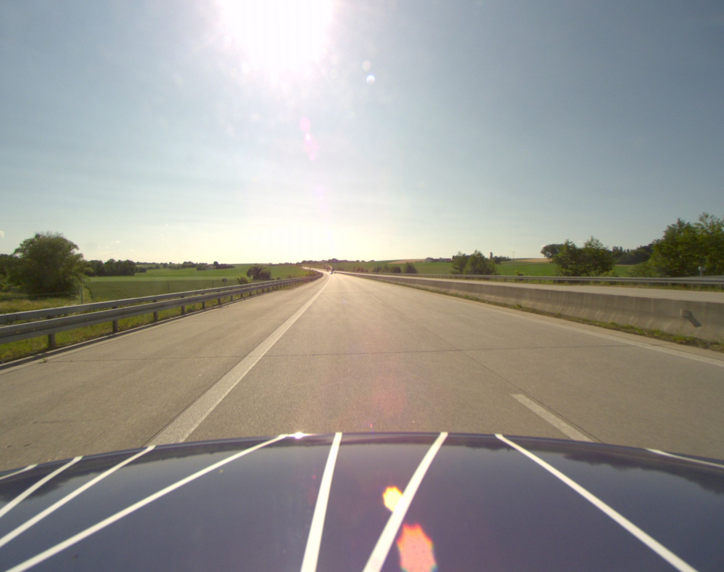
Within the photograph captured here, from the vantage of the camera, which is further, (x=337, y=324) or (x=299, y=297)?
(x=299, y=297)

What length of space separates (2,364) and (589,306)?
13803 millimetres

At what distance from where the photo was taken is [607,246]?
115ft

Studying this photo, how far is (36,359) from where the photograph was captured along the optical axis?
243 inches

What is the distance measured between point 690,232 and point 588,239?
1006 cm

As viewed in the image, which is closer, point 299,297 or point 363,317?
point 363,317

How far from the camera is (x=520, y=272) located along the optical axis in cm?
4474

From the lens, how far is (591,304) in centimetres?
898

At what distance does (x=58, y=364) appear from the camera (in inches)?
234

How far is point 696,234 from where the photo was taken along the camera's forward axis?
75.6 ft

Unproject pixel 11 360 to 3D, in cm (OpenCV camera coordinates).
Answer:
(-732, 155, 598)

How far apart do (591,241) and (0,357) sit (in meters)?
42.9

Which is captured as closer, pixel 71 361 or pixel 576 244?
pixel 71 361

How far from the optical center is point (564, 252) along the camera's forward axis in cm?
3558

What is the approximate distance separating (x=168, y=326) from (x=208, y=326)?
1.61m

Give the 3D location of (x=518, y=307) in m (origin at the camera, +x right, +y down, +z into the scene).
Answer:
(5.69, 0.77, 12.02)

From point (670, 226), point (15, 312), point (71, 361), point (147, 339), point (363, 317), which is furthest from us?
point (15, 312)

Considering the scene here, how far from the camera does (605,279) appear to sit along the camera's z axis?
26056mm

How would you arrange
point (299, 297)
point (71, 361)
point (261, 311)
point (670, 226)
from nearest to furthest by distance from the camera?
1. point (71, 361)
2. point (261, 311)
3. point (299, 297)
4. point (670, 226)

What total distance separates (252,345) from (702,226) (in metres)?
30.8

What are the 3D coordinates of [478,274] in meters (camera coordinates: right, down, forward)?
(16.39, -1.65, 46.01)

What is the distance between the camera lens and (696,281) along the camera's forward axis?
19.9m

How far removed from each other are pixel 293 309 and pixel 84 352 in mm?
8152
